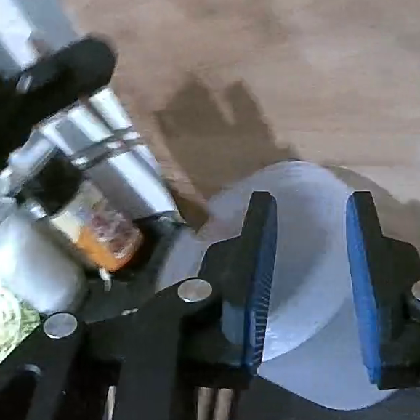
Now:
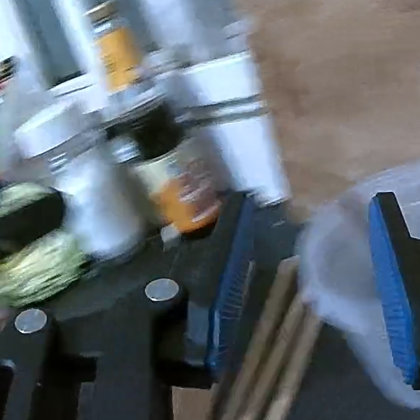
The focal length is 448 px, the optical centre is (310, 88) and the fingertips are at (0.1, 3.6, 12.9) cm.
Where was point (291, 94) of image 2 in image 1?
[155, 116]
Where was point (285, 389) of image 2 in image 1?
[219, 412]
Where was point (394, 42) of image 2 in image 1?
[208, 49]
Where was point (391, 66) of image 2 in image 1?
[216, 73]
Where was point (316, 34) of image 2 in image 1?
[147, 55]
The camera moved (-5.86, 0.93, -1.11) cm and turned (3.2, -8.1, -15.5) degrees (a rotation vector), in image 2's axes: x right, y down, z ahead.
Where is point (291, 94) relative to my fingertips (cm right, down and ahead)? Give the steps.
Same point in image 1: (155, 116)
Lens distortion: too large to triangulate
Depth by eye ≈ 33.0 cm
Right of the camera = (x - centre x) · depth / focal length = (291 - 310) · 33.0 / 448 = -1.4 cm
Down from the camera = (y - centre y) · depth / focal length = (94 - 88) · 33.0 / 448 = 0.4 cm
From the fingertips = (right, down, depth) - fingertips = (-1.4, 0.4, 33.0) - (0.1, 3.6, 12.9) = (-1.5, -3.2, 20.1) cm
Between the fingers? no
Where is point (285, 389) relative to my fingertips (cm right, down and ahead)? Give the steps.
Same point in image 1: (219, 412)
Lens distortion: too large to triangulate
Depth by eye ≈ 22.2 cm
Right of the camera ≈ -1.5 cm
Down from the camera ≈ 17.9 cm
From the fingertips = (right, down, depth) - fingertips = (-1.5, 17.9, 22.2) - (0.1, 3.6, 12.9) = (-1.6, 14.3, 9.3) cm
Between the fingers? no
